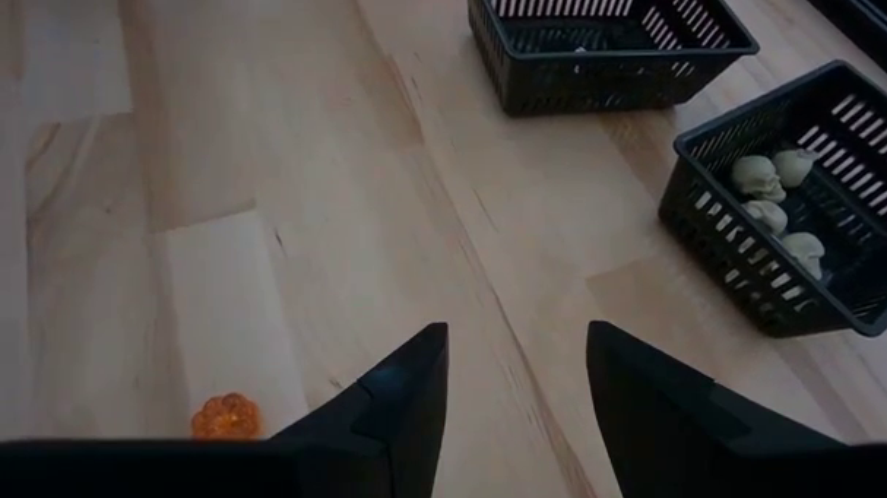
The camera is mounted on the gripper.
Operator check: the black basket located at (862, 205) left or right of TCP? Answer in a sentence.
In the photo, the black basket located at (862, 205) is found to the right of the gripper.
Robot self-check: advance 40 centimetres in gripper direction; still short of the black basket located at (862, 205)? Reply YES or NO.
NO
